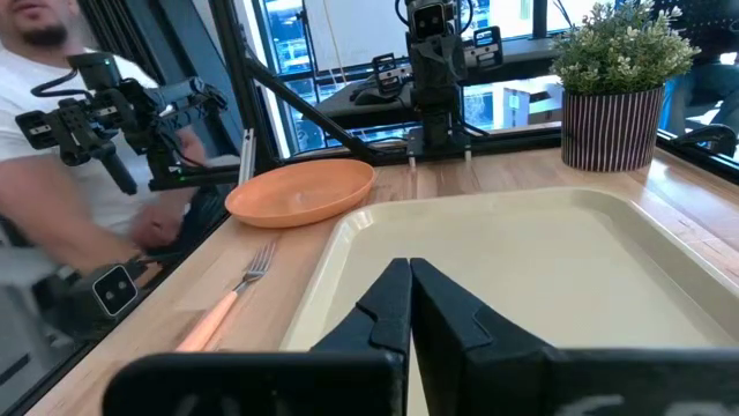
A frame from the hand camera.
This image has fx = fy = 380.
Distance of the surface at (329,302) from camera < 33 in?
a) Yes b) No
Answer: a
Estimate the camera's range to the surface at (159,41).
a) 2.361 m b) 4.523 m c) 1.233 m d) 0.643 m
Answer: a
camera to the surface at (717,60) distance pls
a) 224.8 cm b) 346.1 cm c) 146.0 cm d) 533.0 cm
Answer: a
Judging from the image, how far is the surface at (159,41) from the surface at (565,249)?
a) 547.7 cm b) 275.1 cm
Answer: b
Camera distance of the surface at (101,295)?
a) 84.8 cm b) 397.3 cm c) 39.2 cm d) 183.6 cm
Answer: c
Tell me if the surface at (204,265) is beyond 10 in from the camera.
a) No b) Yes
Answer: b
